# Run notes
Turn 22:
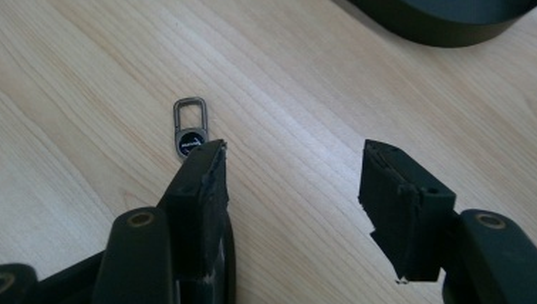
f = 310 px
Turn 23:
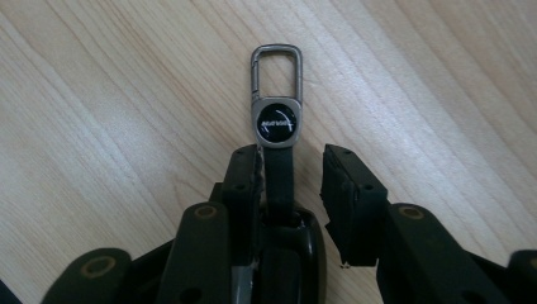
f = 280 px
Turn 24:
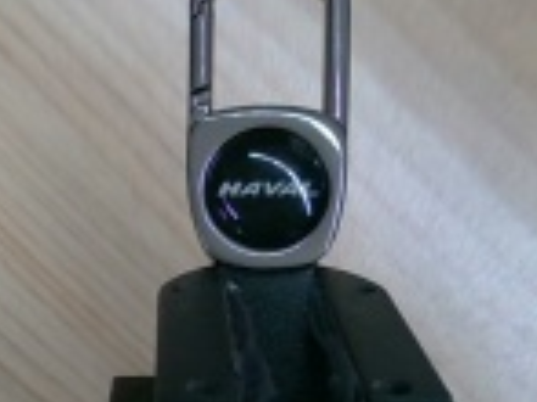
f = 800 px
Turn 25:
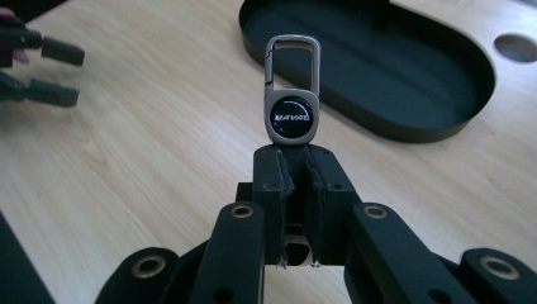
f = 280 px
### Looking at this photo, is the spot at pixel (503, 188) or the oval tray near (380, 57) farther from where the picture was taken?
oval tray near (380, 57)

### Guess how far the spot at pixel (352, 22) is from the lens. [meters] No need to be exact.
0.36

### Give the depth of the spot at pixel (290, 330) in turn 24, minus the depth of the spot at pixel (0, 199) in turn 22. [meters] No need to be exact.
-0.10

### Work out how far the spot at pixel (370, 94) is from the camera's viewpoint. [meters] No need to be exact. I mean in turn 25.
0.30

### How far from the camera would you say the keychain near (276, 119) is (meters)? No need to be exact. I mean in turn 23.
0.11

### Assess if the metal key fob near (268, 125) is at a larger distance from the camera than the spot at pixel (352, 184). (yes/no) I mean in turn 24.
no

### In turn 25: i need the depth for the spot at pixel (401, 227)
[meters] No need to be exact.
0.06

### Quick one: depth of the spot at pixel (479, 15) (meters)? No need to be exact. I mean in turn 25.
0.35

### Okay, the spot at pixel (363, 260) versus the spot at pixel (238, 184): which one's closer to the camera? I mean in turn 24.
spot at pixel (238, 184)

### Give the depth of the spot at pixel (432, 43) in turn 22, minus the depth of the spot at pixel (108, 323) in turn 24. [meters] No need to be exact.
0.05

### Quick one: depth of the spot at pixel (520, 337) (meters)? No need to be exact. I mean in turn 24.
0.17

